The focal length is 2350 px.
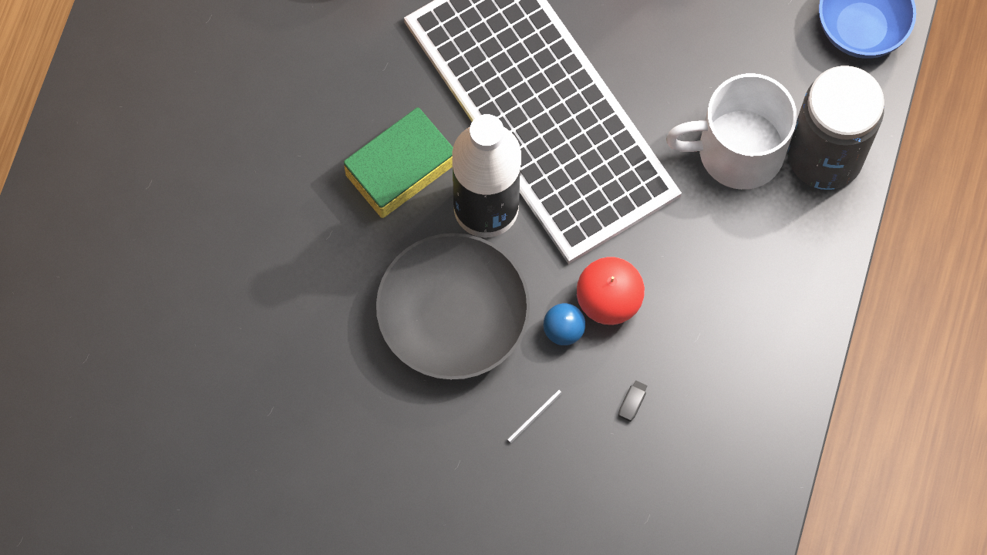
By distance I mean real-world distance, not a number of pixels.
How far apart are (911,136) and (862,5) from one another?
2.875 ft

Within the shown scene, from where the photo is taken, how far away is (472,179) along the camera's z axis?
2.132m

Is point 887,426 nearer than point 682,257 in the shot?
No

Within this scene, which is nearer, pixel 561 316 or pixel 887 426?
pixel 561 316

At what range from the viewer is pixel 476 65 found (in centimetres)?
230.8

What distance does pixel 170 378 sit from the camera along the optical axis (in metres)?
2.221

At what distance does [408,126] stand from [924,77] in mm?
1175

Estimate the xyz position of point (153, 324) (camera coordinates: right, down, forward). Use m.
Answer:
(-0.324, 0.045, 2.237)

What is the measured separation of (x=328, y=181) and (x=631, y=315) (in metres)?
0.327

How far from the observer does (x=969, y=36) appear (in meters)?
3.238

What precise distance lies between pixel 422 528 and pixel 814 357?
16.01 inches

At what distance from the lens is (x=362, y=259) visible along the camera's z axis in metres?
2.259

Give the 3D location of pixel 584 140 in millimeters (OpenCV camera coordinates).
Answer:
(88, -133, 2281)

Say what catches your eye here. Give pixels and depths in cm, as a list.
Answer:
- bowl [867,25]: 233.5 cm
- bottle [486,177]: 212.6 cm

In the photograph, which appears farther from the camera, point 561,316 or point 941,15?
point 941,15

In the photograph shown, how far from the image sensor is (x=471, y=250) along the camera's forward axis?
224.3cm

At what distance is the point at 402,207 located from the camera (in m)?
2.276

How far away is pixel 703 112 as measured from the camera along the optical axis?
2.309 m
